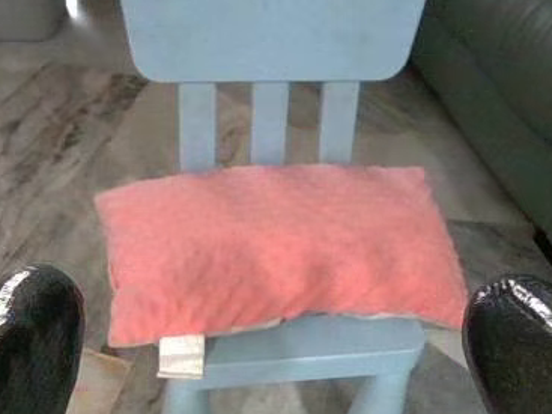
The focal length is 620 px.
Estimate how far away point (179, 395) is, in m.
0.70
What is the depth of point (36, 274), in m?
0.10
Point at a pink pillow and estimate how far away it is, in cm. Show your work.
Pixel: (226, 250)
Edges: (109, 260), (450, 240)
Span in pixels = sqrt((450 - 109)^2 + (260 - 240)^2) = 342 px
Actual span: about 39.3 cm
Distance from the camera = focal length * actual span / span in pixels = 620 * 39.3 / 342 = 71.2 cm
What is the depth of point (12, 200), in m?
1.25
